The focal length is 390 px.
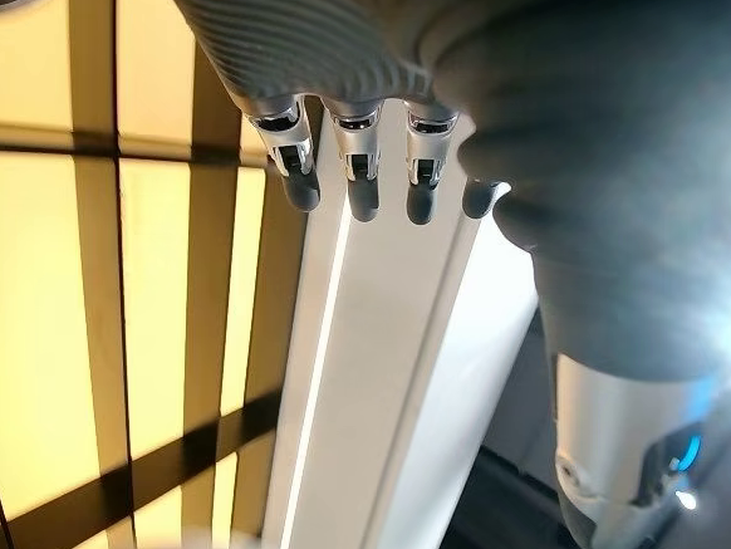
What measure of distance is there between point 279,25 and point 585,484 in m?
0.11

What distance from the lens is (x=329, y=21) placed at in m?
0.07

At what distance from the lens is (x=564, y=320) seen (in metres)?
0.06

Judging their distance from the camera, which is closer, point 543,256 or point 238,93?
point 543,256

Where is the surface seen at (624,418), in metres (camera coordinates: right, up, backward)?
(0.045, -0.025, -0.065)

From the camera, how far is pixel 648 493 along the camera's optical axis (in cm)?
7.3

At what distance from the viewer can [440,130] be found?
0.490ft

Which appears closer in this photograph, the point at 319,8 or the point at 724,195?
the point at 724,195

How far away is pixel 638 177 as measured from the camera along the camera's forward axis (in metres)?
0.05

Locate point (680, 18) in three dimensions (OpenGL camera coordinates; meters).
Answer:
(0.030, 0.024, -0.037)

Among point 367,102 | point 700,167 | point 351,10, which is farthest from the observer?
point 367,102

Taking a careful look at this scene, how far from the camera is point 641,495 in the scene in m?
0.07

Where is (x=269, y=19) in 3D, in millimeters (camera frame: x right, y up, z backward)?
(-18, 48, -79)

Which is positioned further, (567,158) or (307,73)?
(307,73)

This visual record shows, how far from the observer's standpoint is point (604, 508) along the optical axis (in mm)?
79

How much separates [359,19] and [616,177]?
1.90 inches

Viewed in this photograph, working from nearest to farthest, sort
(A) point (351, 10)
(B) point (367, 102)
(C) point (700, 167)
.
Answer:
1. (C) point (700, 167)
2. (A) point (351, 10)
3. (B) point (367, 102)

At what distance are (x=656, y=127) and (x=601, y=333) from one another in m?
0.03

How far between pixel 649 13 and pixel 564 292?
37 mm

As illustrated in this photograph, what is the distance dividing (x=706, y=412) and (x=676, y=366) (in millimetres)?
10

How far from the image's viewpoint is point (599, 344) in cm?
6.1

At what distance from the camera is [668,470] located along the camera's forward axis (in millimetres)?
67

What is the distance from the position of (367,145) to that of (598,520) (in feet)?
0.47
